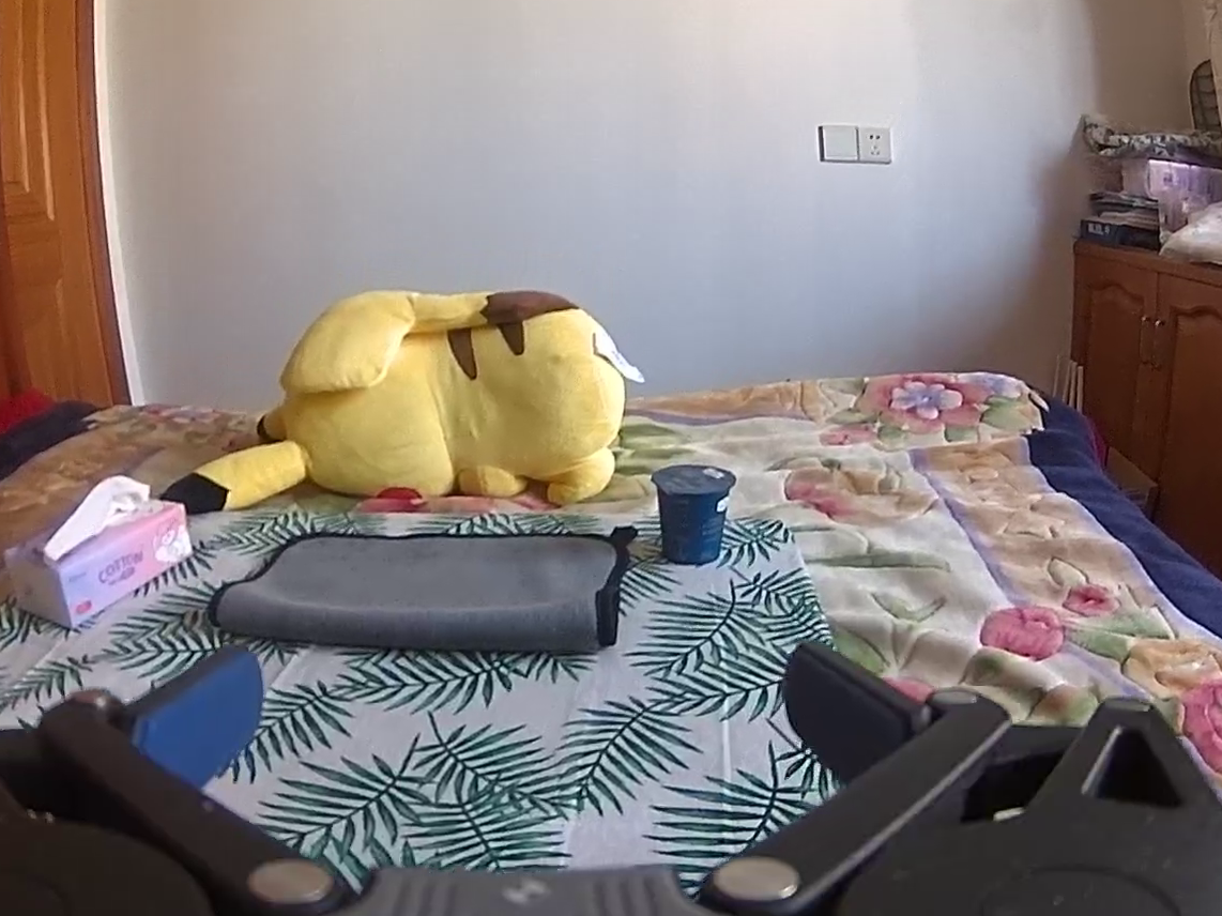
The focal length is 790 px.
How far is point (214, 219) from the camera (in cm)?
186.7
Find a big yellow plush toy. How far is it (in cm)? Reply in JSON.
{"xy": [425, 392], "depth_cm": 83.2}
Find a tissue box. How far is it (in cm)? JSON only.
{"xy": [69, 590], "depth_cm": 53.7}
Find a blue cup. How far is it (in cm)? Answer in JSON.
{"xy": [692, 492], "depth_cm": 60.2}
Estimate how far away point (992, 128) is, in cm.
147.7
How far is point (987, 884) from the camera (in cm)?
5.0
